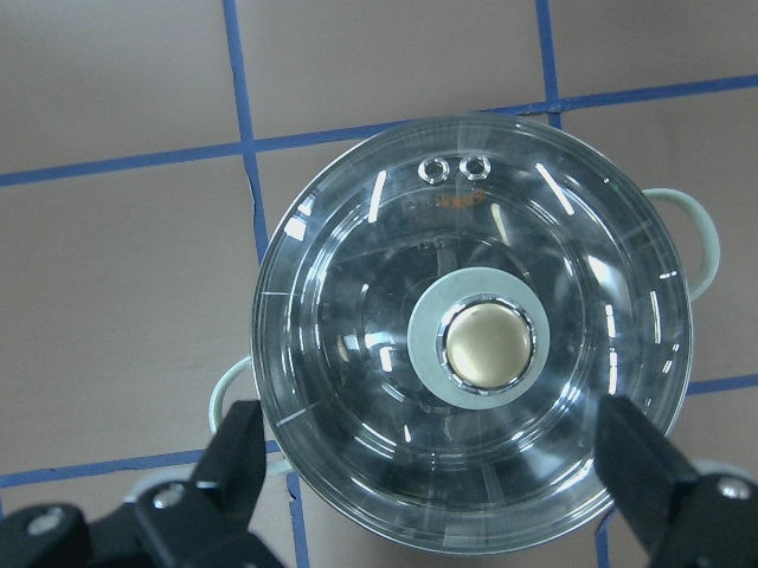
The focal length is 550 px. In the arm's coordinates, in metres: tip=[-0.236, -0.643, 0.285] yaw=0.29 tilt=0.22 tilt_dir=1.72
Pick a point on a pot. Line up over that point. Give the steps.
Pot: pixel (469, 281)
Going straight down, the gripper lands at: (411, 363)
Error right in the picture ≈ 0.028 m
Error up in the picture ≈ 0.040 m
Picture right, in the arm's axes = (cos(yaw), sin(yaw)) = (cos(0.29), sin(0.29)) = (0.958, 0.286)
Picture up, in the arm's axes = (-sin(yaw), cos(yaw)) = (-0.286, 0.958)
Move = error right × picture right + error up × picture up = 0.028 × (0.958, 0.286) + 0.040 × (-0.286, 0.958) = (0.015, 0.046) m
New position = tip + move = (-0.236, -0.643) + (0.015, 0.046) = (-0.221, -0.597) m
Length of the move = √(0.015² + 0.046²) = 0.048 m
Lined up before the move (within 0.02 m)? 0.048 ≥ 0.02, so no
